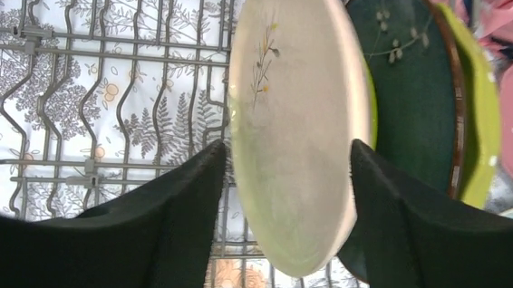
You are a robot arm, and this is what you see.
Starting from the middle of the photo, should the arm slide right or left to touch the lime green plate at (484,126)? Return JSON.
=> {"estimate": "right"}
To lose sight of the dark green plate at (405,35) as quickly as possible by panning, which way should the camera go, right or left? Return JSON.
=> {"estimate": "left"}
